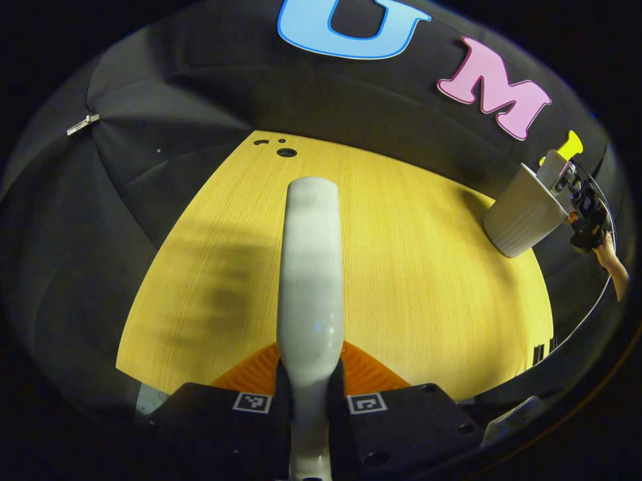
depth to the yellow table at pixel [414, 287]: 0.364 m
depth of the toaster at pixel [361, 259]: not found
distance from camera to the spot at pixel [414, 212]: 0.514 m
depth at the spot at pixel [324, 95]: 0.486 m
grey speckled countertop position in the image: not in frame
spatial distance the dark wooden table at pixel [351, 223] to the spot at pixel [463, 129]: not in view
